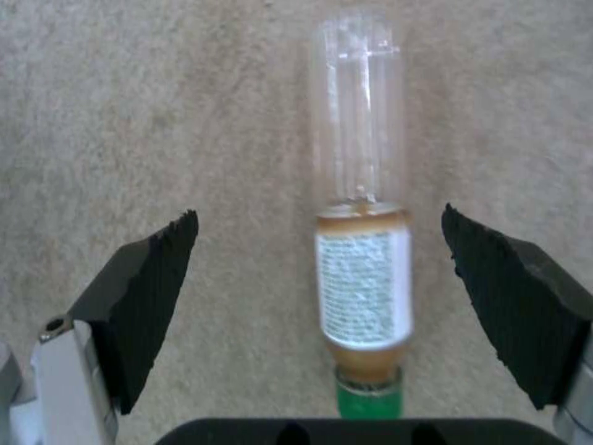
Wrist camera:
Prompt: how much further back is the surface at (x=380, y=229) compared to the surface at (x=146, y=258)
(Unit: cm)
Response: The camera's distance to the surface at (x=380, y=229) is greater than its distance to the surface at (x=146, y=258) by 6.3 cm.

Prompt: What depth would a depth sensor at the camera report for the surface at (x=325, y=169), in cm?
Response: The surface at (x=325, y=169) has a depth from the camera of 20.3 cm.

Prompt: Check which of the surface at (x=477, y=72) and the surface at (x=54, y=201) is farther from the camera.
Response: Between the surface at (x=477, y=72) and the surface at (x=54, y=201), the object deeper in the scene is the surface at (x=54, y=201).

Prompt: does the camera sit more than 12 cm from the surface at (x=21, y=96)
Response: yes

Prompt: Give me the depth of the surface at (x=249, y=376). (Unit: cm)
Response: The surface at (x=249, y=376) sits 23.1 cm from the camera.

